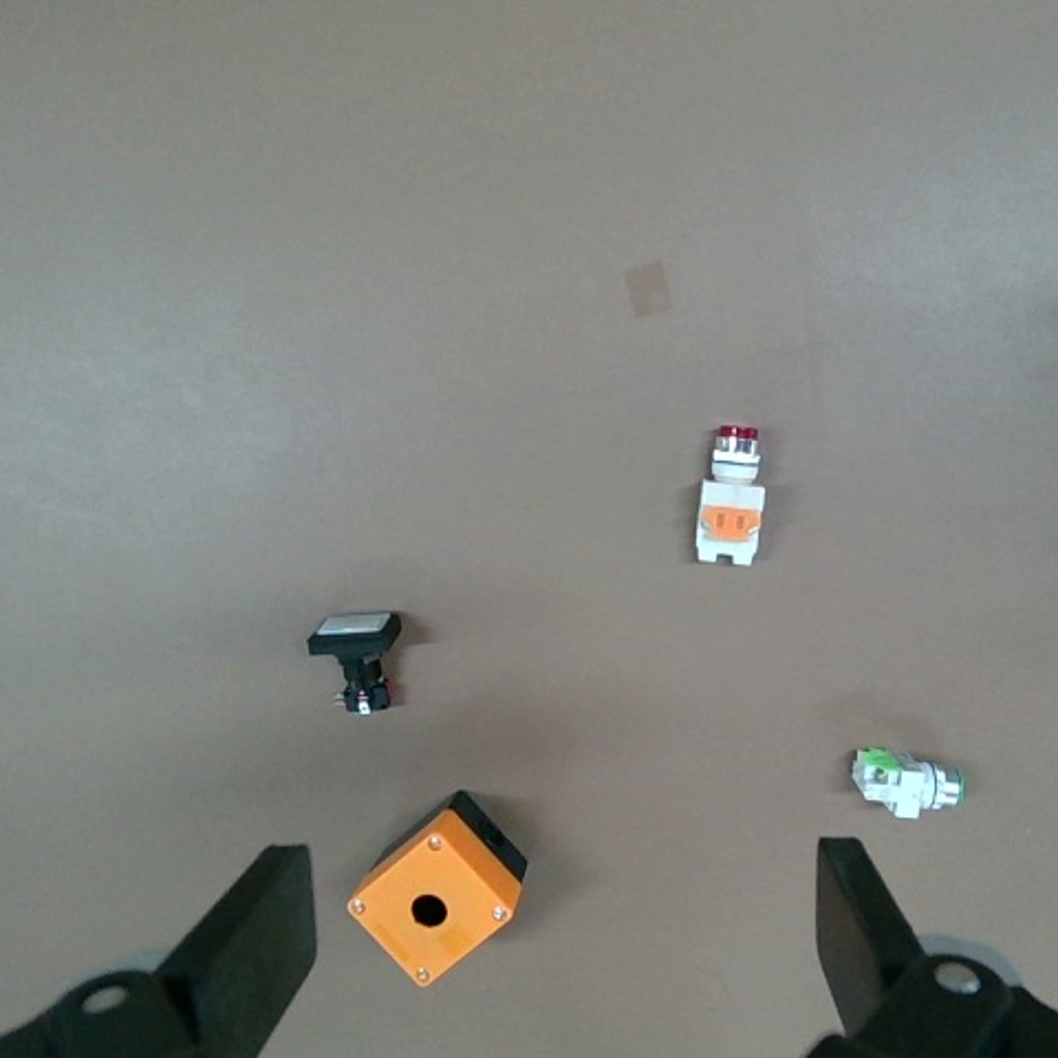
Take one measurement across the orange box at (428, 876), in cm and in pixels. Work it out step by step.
True size ≈ 7.6 cm
Edges: (398, 842), (483, 937)
Size in the image = √((483 - 398)² + (937 - 842)²) = 127 px
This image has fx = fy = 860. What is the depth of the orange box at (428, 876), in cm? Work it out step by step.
Distance from the camera = focal length × true size / size in the image = 860 × 7.6 / 127 = 51.5 cm
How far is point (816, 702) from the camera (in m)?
0.550
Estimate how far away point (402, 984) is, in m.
0.590
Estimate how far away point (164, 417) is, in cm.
54.0
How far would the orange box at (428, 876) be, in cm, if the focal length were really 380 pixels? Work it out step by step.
Distance from the camera = focal length × true size / size in the image = 380 × 7.6 / 127 = 22.7 cm
